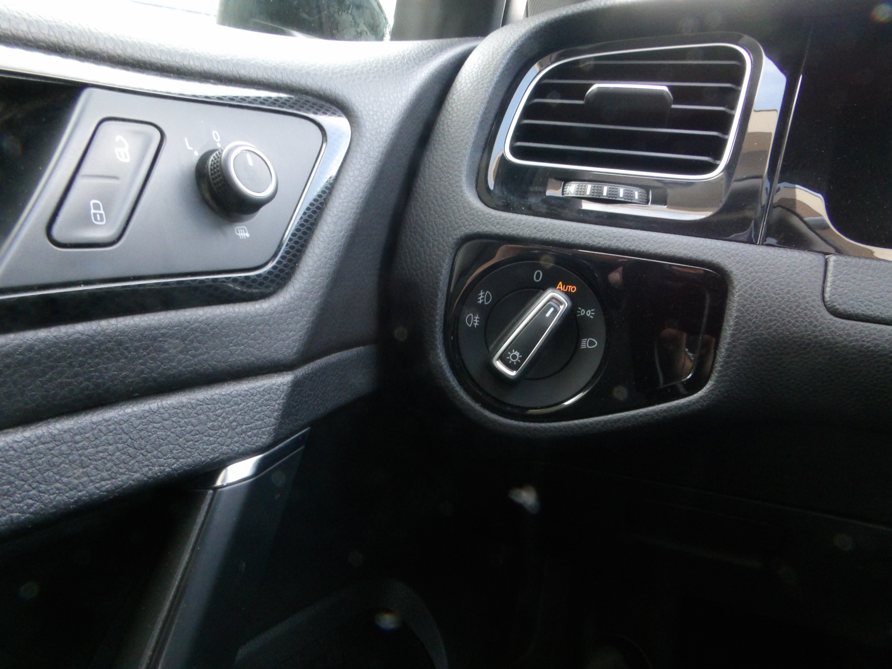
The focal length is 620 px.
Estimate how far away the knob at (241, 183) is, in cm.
22.6
